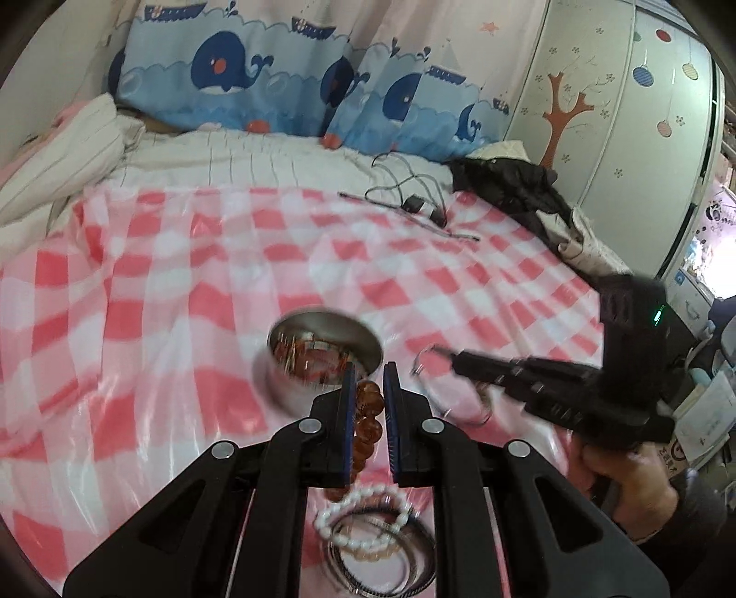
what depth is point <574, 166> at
110.0 cm
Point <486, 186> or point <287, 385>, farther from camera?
Point <486, 186>
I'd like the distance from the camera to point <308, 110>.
86.3 cm
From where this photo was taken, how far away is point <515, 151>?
93.1 cm
